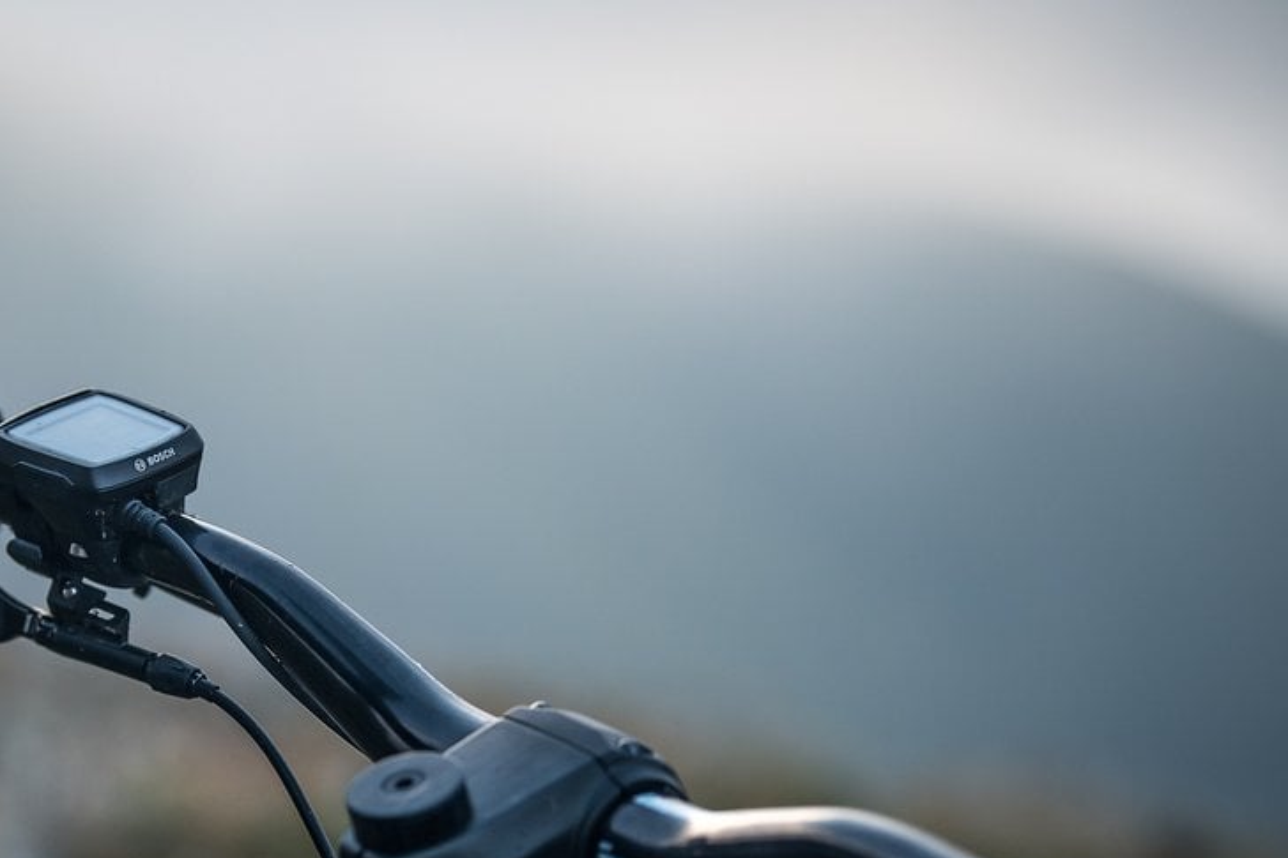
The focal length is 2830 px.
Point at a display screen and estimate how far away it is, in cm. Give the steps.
Location: (94, 430)
Endpoints: (2, 432), (181, 430)
Apparent size = sqrt((181 - 2)**2 + (432 - 430)**2) = 179 px
Real size ~ 6.1 cm
Depth = focal length * real size / apparent size = 2830 * 6.1 / 179 = 96.4 cm
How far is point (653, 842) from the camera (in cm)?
83.7
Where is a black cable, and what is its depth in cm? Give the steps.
Location: (225, 605)
Endpoints: (130, 501), (345, 740)
Apparent size = sqrt((345 - 130)**2 + (740 - 501)**2) = 321 px
Real size ~ 10.7 cm
Depth = focal length * real size / apparent size = 2830 * 10.7 / 321 = 94.3 cm
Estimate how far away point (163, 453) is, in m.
0.96
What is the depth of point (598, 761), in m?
0.86
